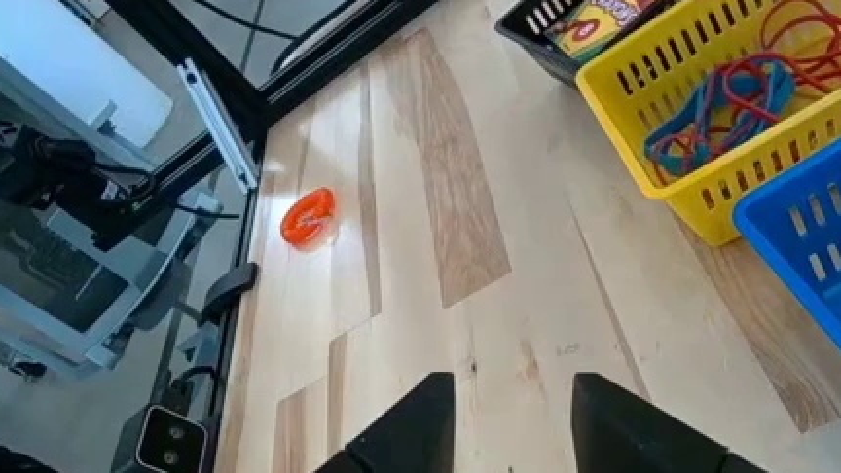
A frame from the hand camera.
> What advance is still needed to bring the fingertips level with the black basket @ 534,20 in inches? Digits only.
13.9
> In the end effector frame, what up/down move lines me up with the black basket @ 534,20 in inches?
up: 3.0
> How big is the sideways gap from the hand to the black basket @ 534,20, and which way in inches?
right: 1.5
